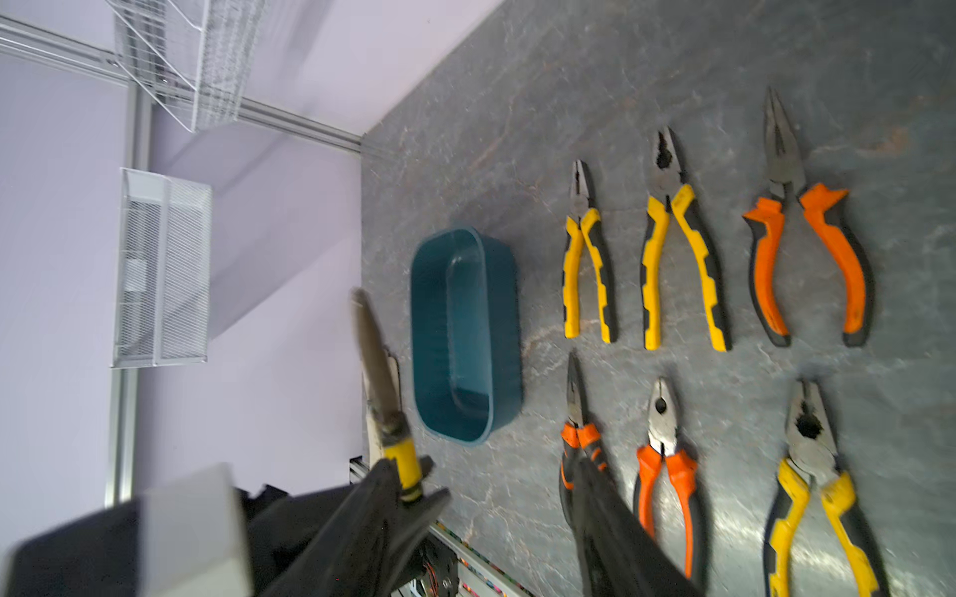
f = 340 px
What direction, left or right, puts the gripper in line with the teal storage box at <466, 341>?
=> left
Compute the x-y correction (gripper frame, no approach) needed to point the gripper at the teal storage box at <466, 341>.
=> Left: 0.024 m; down: 0.189 m.
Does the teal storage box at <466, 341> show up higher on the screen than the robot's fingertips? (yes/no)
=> Yes.
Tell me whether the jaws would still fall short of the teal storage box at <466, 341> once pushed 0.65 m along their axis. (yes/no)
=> No.
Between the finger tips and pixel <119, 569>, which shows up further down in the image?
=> Pixel <119, 569>.
